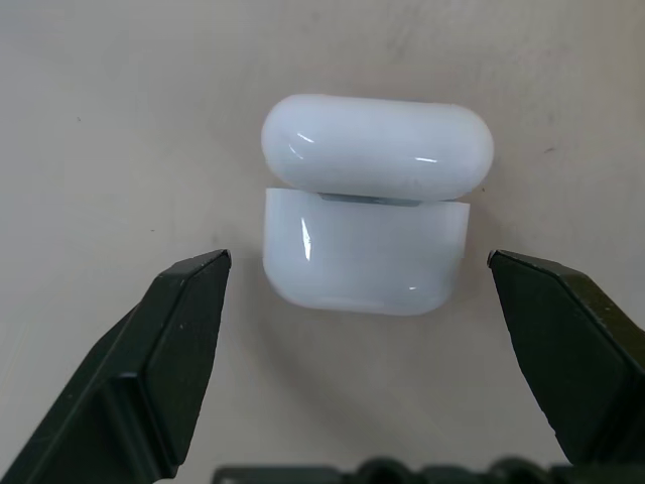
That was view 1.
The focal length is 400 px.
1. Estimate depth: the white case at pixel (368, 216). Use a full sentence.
The white case at pixel (368, 216) sits 9.4 cm from the camera.
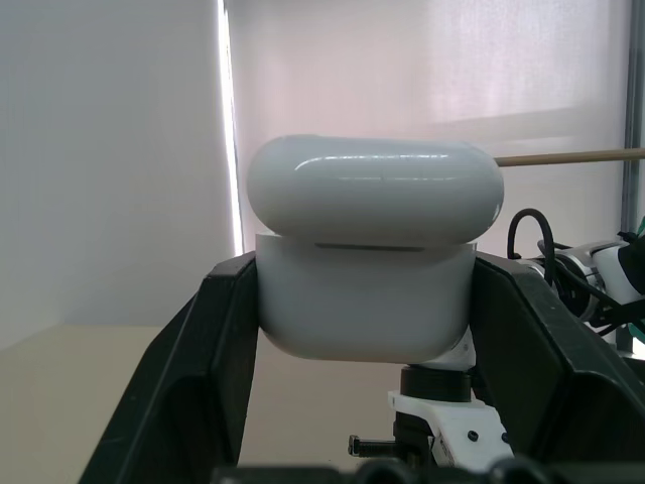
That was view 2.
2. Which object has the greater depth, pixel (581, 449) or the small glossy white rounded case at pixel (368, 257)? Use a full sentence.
Measured from the camera, the farther of pixel (581, 449) and the small glossy white rounded case at pixel (368, 257) is the small glossy white rounded case at pixel (368, 257).
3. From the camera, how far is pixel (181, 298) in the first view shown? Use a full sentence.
The estimated depth of pixel (181, 298) in the first view shown from the camera is 7.1 cm.
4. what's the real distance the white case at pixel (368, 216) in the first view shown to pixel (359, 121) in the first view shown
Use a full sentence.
Measured point to point, the white case at pixel (368, 216) in the first view shown and pixel (359, 121) in the first view shown are 2.3 cm apart.
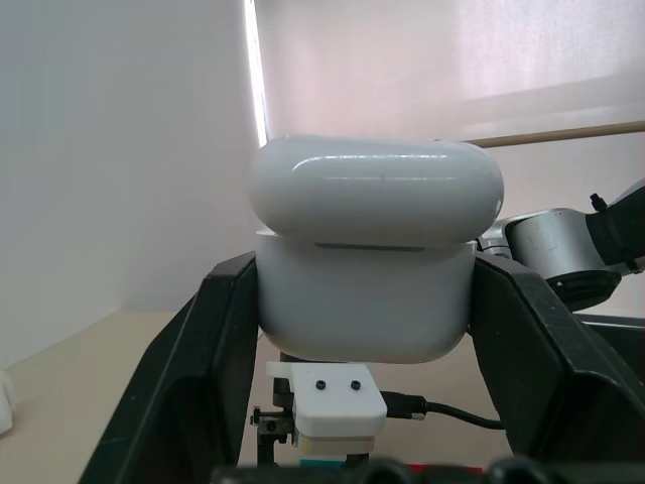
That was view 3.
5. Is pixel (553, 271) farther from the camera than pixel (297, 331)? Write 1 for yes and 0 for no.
1
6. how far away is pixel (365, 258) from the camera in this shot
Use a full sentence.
The estimated depth of pixel (365, 258) from the camera is 8.5 cm.
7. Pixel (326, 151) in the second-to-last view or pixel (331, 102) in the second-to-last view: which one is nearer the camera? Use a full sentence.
Of pixel (326, 151) in the second-to-last view and pixel (331, 102) in the second-to-last view, the lower depth value goes to pixel (326, 151) in the second-to-last view.
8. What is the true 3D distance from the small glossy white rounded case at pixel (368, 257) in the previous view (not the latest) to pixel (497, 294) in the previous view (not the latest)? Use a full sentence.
The distance separating the small glossy white rounded case at pixel (368, 257) in the previous view (not the latest) and pixel (497, 294) in the previous view (not the latest) is roughly 2.7 cm.
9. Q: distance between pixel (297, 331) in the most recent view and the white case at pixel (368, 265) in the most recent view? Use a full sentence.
Measured point to point, pixel (297, 331) in the most recent view and the white case at pixel (368, 265) in the most recent view are 2.2 cm apart.
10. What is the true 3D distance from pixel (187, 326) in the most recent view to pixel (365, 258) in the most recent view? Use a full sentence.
A straight line from pixel (187, 326) in the most recent view to pixel (365, 258) in the most recent view would be 3.8 cm long.
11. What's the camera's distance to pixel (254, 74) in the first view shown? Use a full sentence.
From where the picture was taken, pixel (254, 74) in the first view shown is about 10.9 cm away.
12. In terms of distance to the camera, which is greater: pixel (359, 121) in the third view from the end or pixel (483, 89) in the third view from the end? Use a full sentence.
Of pixel (359, 121) in the third view from the end and pixel (483, 89) in the third view from the end, the one with the larger depth is pixel (483, 89) in the third view from the end.
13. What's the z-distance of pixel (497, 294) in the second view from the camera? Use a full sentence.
As far as I can tell, pixel (497, 294) in the second view is 7.9 cm from the camera.
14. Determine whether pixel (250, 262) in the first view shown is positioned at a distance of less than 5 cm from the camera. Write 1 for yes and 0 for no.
0
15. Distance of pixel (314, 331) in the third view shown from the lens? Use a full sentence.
Pixel (314, 331) in the third view shown lies at roughly 8.9 cm from the camera.
